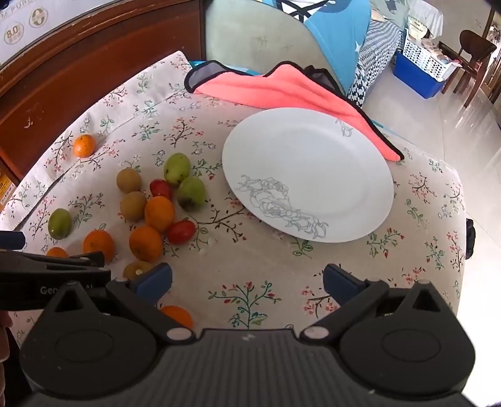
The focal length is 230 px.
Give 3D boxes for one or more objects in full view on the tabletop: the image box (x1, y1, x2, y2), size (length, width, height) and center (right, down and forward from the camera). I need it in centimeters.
orange fruit: [129, 226, 163, 263], [3.0, 2.8, 2.6], [-9.1, 3.8, 19.0] cm
green fruit: [48, 208, 72, 240], [3.3, 2.5, 2.0], [-20.9, 2.2, 19.4] cm
orange fruit: [144, 196, 175, 233], [2.9, 2.7, 2.7], [-8.3, 1.3, 20.6] cm
red tomato: [167, 219, 196, 245], [2.7, 1.8, 1.5], [-6.2, 2.8, 20.5] cm
brown round fruit: [120, 191, 147, 222], [2.9, 2.4, 2.0], [-11.6, 0.4, 21.3] cm
green fruit: [176, 176, 206, 211], [3.0, 2.7, 2.4], [-5.7, -0.7, 22.3] cm
green fruit: [163, 153, 191, 187], [3.2, 2.8, 2.3], [-7.7, -3.3, 23.8] cm
white plate: [222, 108, 394, 243], [20.0, 19.7, 1.6], [7.2, -4.5, 26.3] cm

